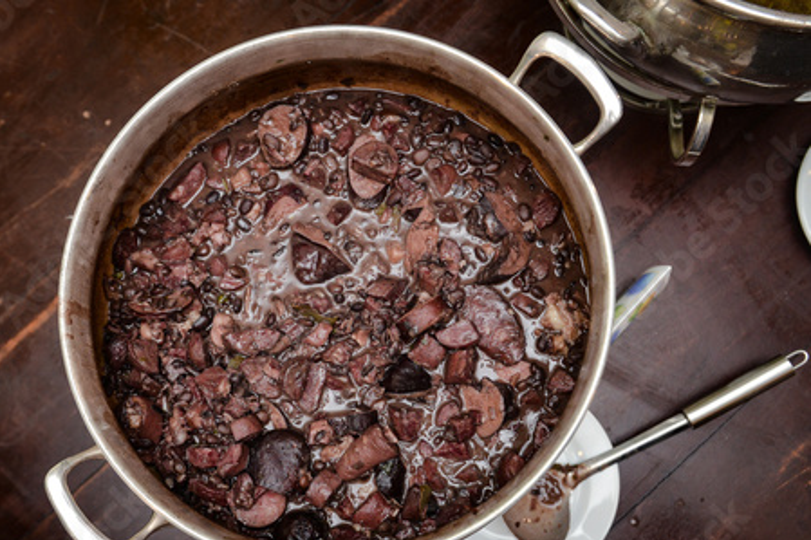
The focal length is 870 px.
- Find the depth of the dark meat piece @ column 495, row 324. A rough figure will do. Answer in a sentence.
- The dark meat piece @ column 495, row 324 appears at a camera distance of 655 millimeters.
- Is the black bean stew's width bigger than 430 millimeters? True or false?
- false
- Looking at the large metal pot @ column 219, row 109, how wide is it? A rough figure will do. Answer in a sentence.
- For the large metal pot @ column 219, row 109, the width is 392 millimeters.
